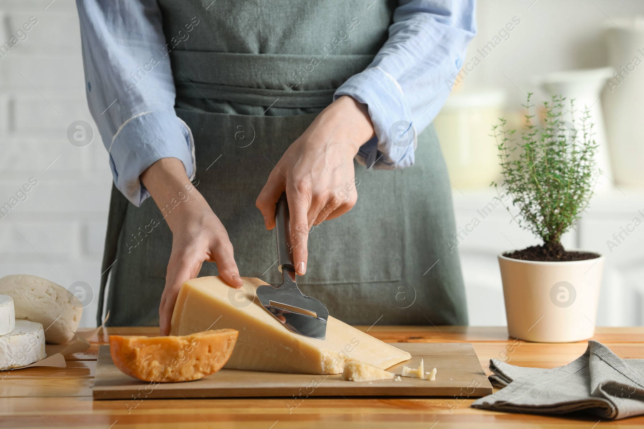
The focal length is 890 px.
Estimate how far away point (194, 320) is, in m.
0.974
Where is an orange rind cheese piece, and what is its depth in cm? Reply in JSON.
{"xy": [172, 355], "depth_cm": 89.6}
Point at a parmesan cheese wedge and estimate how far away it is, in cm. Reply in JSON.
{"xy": [272, 332], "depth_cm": 94.6}
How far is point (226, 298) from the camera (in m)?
0.973
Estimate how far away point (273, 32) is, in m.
1.220
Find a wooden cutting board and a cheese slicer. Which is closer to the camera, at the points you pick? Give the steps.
Wooden cutting board: at (299, 384), depth ≈ 89.6 cm
Cheese slicer: at (288, 290), depth ≈ 100.2 cm
Depths: 89.6 < 100.2
Closer: wooden cutting board
